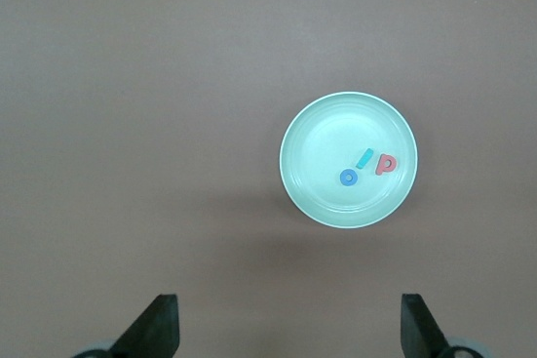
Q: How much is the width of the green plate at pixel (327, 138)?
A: Best guess: 19.6 centimetres.
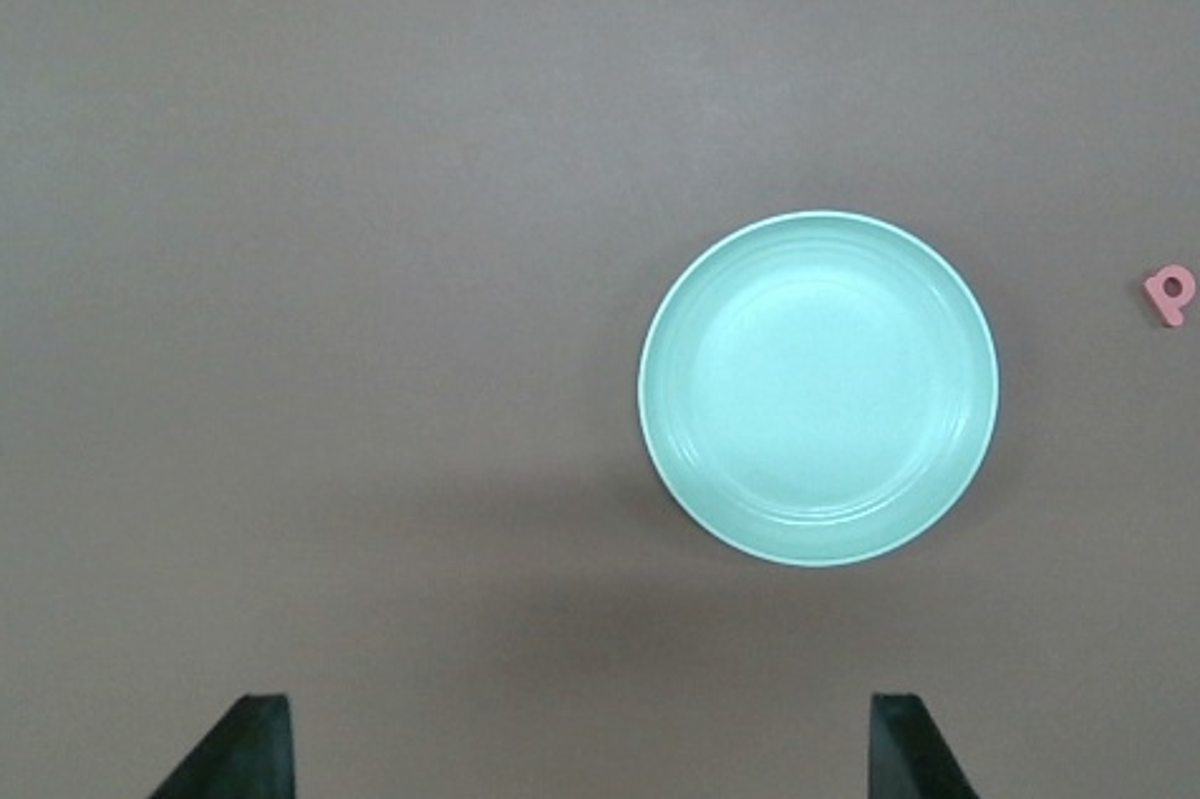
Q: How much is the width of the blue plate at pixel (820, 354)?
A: Best guess: 19.7 centimetres.
